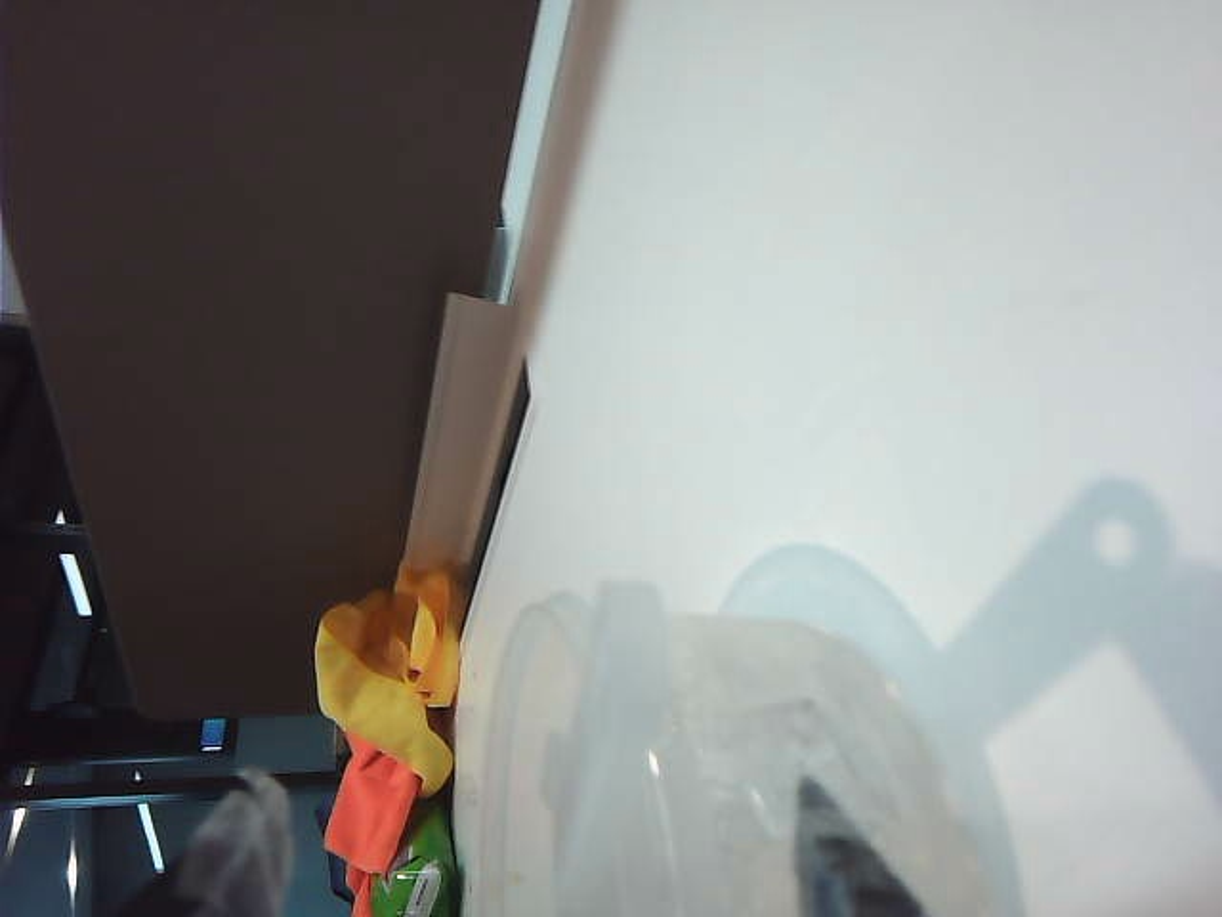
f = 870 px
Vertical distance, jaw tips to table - 10 cm
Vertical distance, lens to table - 13 cm
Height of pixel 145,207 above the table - 25 cm
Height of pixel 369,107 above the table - 11 cm
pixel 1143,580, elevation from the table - 0 cm
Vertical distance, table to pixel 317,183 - 14 cm
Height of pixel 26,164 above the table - 32 cm
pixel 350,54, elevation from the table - 13 cm
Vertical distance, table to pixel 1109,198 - 0 cm
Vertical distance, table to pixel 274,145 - 17 cm
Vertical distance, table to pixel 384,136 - 10 cm
